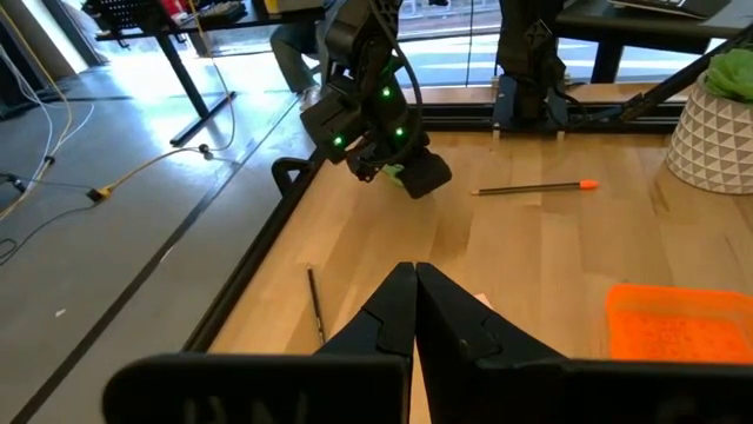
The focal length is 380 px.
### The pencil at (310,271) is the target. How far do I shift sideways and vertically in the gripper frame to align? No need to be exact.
Move 4 inches left and 8 inches down.

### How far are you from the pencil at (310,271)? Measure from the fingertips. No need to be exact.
Close to 17 inches.

